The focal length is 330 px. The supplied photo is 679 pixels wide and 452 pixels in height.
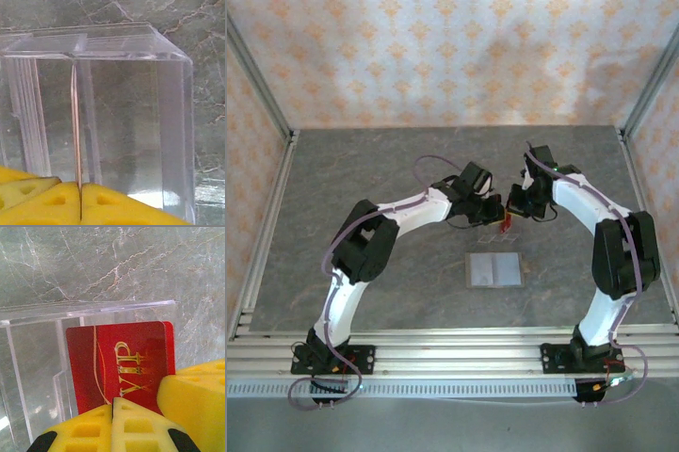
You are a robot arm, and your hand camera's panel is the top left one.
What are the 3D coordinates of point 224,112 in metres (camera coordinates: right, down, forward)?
(0.048, 0.000, 0.151)

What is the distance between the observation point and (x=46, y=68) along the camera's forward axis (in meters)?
0.169

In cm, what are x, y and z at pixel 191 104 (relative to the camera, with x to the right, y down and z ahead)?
(3.5, -0.4, 15.4)

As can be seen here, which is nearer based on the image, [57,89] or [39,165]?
[57,89]

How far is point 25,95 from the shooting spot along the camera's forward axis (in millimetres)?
179

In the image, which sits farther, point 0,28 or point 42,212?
point 0,28

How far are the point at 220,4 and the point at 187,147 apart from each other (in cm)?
6.5

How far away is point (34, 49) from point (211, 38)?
0.274 feet

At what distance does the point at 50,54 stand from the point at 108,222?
0.107 metres

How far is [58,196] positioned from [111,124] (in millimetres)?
87

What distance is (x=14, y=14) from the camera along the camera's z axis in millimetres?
166

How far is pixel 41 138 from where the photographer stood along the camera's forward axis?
186 mm

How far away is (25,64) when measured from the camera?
0.566 feet

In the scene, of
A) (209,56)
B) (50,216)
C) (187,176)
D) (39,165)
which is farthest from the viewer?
(39,165)

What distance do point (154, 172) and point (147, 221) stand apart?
9.8 cm

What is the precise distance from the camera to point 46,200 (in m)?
0.081

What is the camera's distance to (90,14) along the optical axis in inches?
6.04

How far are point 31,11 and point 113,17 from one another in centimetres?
4.4

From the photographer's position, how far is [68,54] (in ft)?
0.517

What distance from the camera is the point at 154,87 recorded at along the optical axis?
155 millimetres

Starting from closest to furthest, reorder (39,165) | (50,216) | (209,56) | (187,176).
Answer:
(50,216) → (209,56) → (187,176) → (39,165)

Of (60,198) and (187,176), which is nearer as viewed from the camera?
(60,198)

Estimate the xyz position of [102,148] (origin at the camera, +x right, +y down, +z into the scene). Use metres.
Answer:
(-0.005, 0.018, 0.175)
